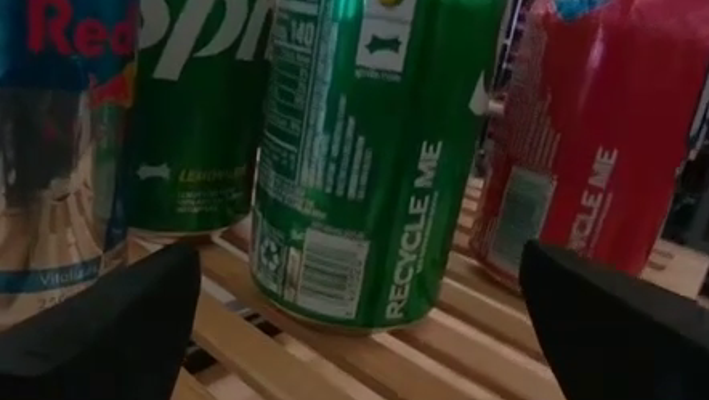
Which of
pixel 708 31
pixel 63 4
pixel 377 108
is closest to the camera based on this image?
pixel 63 4

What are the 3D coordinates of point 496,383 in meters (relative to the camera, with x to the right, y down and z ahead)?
(0.040, 0.052, 0.151)

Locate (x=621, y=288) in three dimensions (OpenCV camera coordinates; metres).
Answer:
(0.042, 0.014, 0.085)

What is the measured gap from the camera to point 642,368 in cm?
7.7

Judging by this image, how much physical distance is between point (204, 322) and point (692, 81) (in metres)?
0.169

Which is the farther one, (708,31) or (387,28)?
(708,31)

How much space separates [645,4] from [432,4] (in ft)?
0.268

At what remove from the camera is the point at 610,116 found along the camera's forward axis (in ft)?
0.560

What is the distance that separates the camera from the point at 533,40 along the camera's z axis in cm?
18.6

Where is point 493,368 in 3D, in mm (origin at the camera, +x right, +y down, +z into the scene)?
(41, 49, 157)

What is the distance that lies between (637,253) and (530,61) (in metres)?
0.078

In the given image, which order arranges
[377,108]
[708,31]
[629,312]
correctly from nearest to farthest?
[629,312] < [377,108] < [708,31]

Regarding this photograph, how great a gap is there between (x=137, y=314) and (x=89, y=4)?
78 mm

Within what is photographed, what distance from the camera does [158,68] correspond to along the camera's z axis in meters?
0.165

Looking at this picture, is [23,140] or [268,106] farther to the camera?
[268,106]

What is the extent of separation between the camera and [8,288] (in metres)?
0.130

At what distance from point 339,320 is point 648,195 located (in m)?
0.114

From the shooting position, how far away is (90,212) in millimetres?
135

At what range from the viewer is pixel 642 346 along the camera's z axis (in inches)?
3.03

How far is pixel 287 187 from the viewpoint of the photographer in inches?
5.78

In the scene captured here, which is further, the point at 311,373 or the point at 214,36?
the point at 214,36

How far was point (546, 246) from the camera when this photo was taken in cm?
10.5

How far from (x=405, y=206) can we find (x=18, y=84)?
99mm
